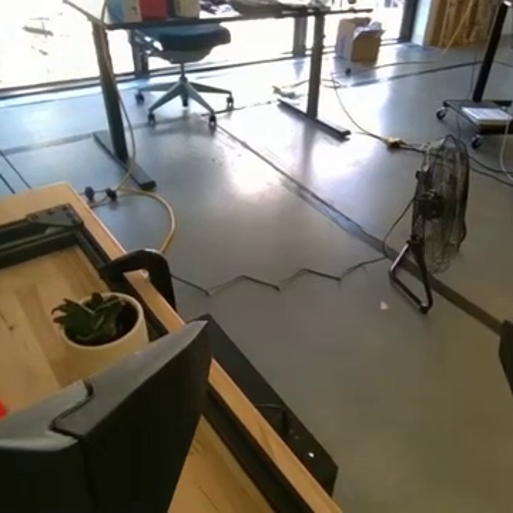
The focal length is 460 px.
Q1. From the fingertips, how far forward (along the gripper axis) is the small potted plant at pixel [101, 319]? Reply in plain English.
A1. The forward offset of the small potted plant at pixel [101, 319] from the gripper's fingertips along the gripper's axis is 29.0 cm.

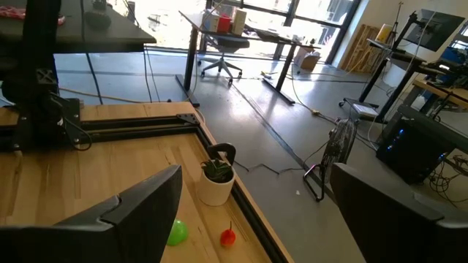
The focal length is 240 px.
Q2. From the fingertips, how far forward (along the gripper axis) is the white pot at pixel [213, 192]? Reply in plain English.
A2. The forward offset of the white pot at pixel [213, 192] from the gripper's fingertips along the gripper's axis is 33.4 cm.

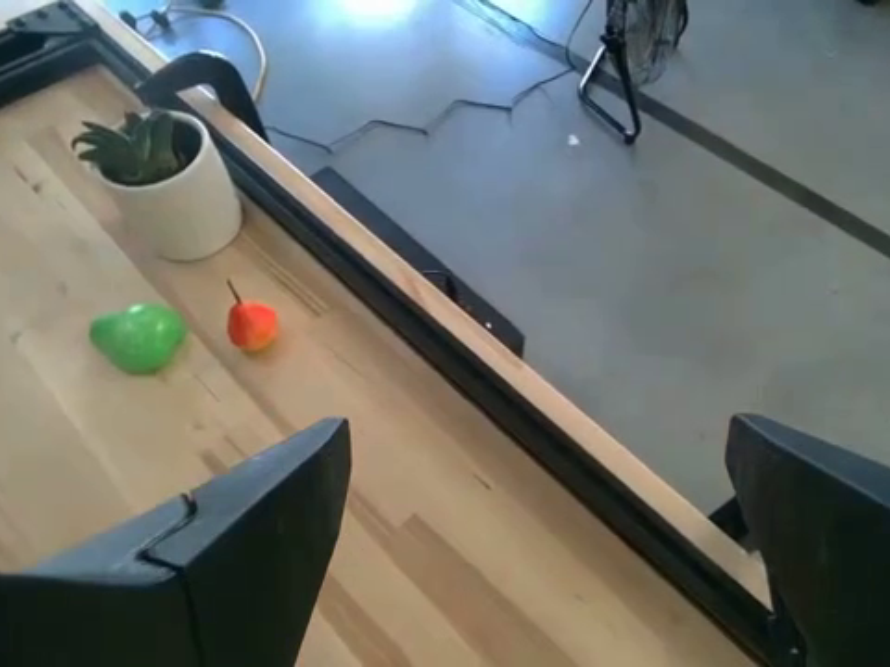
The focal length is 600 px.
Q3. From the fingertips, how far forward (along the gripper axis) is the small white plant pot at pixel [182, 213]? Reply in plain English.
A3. The forward offset of the small white plant pot at pixel [182, 213] from the gripper's fingertips along the gripper's axis is 30.6 cm.

